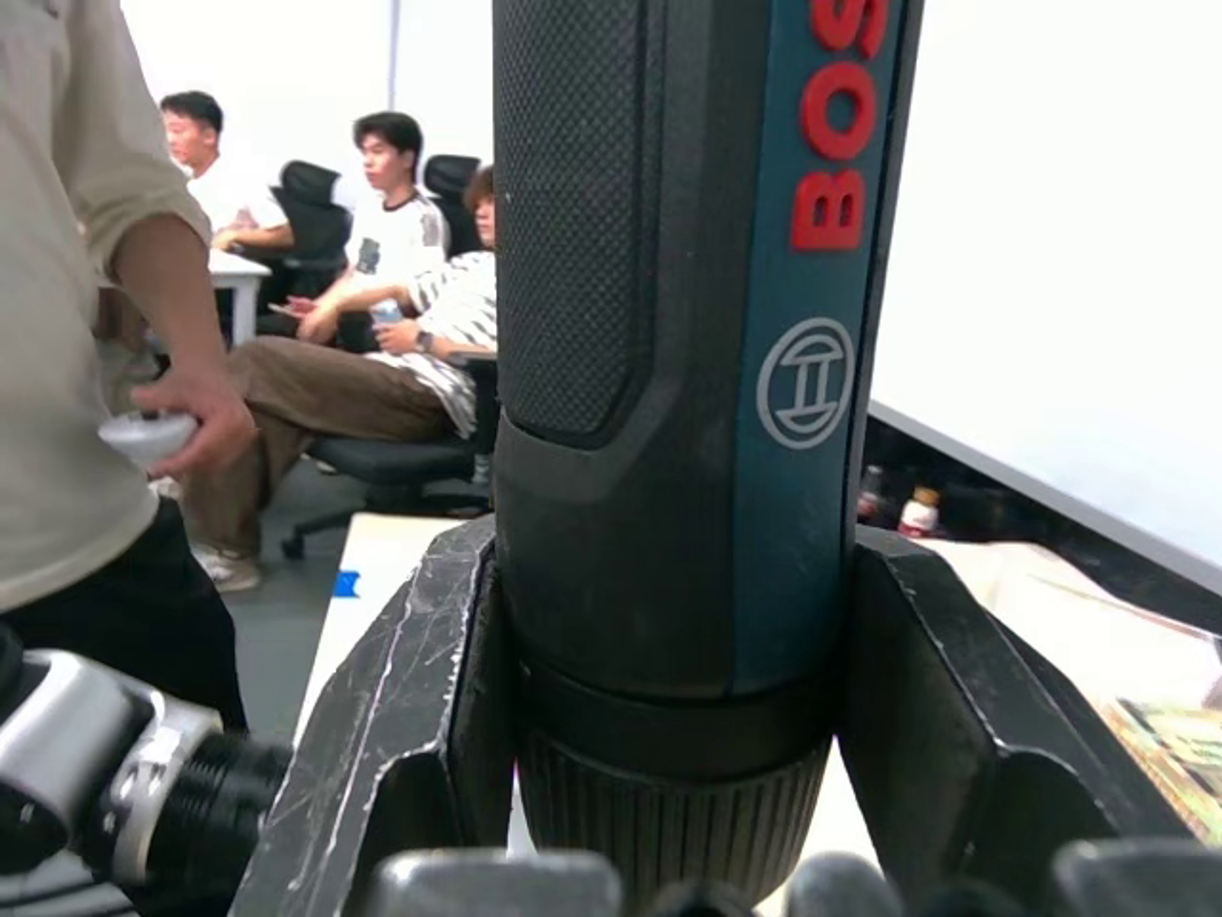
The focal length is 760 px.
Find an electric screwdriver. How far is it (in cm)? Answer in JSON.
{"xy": [697, 153], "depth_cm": 5.5}
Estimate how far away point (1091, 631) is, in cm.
62.1
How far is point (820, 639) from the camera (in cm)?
7.4
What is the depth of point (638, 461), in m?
0.06
